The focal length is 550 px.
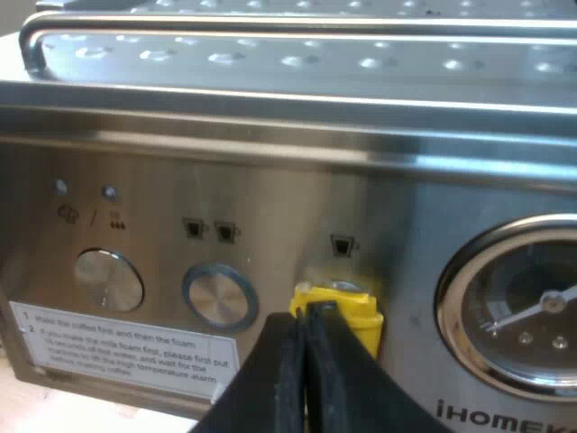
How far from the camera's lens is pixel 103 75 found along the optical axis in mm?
117

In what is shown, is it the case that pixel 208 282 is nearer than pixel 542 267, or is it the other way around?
pixel 542 267

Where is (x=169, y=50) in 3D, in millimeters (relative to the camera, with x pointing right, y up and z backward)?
(-29, 40, -125)

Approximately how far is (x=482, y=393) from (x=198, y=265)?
7.3 centimetres

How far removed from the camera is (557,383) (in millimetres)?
121

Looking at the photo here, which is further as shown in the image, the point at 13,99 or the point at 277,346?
the point at 13,99

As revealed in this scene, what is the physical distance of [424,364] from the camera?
129mm

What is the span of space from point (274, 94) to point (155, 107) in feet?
0.090

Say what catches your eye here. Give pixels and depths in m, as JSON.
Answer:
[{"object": "round silver knob", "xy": [219, 293], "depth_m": 0.137}, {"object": "pressure gauge", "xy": [519, 311], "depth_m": 0.115}, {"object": "yellow button", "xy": [347, 308], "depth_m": 0.121}]

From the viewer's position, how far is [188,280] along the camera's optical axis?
5.40 inches

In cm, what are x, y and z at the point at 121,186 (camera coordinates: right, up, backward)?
(-4.0, 0.9, -12.7)

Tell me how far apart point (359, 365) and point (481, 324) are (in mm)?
42

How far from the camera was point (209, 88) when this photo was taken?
10.8 centimetres

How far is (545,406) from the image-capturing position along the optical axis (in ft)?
0.410

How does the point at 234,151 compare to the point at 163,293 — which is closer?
the point at 234,151

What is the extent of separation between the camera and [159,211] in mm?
128

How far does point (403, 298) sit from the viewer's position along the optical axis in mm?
121

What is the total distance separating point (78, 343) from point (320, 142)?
0.336 feet
